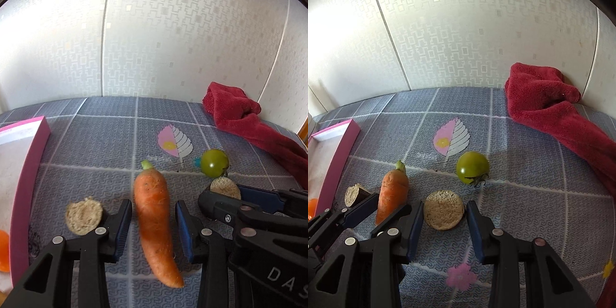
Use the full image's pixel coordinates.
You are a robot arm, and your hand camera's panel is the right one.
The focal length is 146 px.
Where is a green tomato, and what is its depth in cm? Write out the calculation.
Position in the image: (472, 169)
Opposite edges: (466, 184), (479, 152)
Span in the image = sqrt((479 - 466)^2 + (184 - 152)^2) = 35 px
Actual span: about 3.3 cm
Distance from the camera = focal length * actual span / span in the image = 146 * 3.3 / 35 = 13.8 cm
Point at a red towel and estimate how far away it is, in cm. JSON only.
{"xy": [566, 123], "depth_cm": 12.6}
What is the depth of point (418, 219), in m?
0.093
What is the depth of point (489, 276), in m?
0.101
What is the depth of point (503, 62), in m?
0.194
